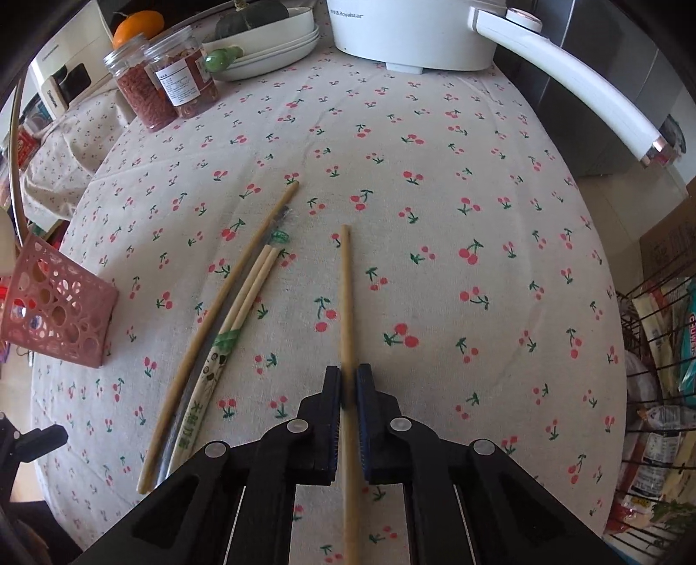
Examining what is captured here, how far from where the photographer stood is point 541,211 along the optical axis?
5.87 inches

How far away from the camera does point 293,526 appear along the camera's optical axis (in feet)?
0.333

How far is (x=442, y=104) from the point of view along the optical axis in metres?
0.191

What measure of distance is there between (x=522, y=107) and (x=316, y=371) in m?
0.338

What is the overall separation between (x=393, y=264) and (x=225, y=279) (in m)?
0.097

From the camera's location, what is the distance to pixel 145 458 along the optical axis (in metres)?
0.112

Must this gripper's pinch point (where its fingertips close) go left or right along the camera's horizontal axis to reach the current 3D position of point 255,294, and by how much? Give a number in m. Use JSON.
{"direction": "left", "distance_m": 0.053}

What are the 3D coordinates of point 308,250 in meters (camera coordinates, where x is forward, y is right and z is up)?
(0.150, -0.024, 0.032)

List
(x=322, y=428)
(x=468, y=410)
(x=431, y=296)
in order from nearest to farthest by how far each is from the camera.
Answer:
(x=322, y=428) → (x=468, y=410) → (x=431, y=296)

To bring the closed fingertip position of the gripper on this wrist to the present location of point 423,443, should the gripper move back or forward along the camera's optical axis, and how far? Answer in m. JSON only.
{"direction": "back", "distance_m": 0.060}

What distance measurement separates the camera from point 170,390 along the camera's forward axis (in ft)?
0.407

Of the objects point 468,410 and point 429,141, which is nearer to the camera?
point 468,410

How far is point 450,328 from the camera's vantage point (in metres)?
0.130

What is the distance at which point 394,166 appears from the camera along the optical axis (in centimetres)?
16.7

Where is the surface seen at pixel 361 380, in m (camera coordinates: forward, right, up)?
(0.108, 0.005, -0.031)

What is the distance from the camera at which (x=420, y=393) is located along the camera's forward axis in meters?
0.121

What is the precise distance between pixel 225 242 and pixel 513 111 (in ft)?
1.003

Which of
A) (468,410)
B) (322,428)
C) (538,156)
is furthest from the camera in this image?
(538,156)

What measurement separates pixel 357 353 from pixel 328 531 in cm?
9.7

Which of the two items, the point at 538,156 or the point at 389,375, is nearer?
the point at 389,375

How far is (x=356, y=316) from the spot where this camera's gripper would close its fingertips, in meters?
0.032

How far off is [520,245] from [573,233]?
0.060 m

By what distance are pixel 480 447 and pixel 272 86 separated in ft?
1.157

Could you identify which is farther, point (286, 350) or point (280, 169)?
point (280, 169)

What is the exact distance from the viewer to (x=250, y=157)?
0.594 ft

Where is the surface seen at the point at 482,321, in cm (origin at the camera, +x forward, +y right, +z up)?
(13.0, 7.0, -0.8)

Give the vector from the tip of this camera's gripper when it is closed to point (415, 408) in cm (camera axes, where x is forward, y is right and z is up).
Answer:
(-1.0, 3.0, -1.3)
